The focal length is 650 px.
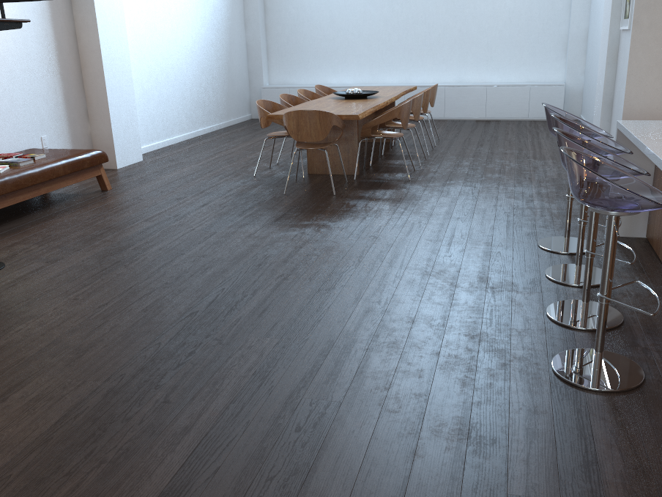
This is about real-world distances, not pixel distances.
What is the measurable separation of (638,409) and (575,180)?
974mm

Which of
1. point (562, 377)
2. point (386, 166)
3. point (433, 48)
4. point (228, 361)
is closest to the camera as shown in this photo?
point (562, 377)

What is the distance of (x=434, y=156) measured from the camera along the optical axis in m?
8.34

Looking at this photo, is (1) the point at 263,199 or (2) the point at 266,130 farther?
(2) the point at 266,130

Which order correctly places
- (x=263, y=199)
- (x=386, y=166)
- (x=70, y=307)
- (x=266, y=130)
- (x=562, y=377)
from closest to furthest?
(x=562, y=377) < (x=70, y=307) < (x=263, y=199) < (x=386, y=166) < (x=266, y=130)

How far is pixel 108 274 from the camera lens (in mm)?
4430

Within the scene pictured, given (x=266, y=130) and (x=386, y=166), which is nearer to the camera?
(x=386, y=166)

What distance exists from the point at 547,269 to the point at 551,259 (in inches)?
10.2

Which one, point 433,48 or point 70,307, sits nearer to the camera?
point 70,307

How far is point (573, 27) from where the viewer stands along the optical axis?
10984 millimetres

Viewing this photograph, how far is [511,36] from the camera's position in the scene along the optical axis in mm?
11559

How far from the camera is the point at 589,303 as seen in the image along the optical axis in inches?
144

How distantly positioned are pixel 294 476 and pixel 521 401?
1042mm

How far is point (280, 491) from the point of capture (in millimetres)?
2237

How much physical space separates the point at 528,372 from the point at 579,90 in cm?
955

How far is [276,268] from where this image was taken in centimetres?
443

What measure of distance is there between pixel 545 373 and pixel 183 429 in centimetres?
161

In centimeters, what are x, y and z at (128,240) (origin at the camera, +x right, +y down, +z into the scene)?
(-160, -6, 518)

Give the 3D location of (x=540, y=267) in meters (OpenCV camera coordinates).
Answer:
(1.39, 0.12, 4.29)

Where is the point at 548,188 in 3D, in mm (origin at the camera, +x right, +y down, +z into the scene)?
(2163, -594, 6436)

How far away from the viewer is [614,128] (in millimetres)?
6257

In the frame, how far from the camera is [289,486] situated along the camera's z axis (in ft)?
7.42

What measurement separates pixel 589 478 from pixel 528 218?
11.3 ft
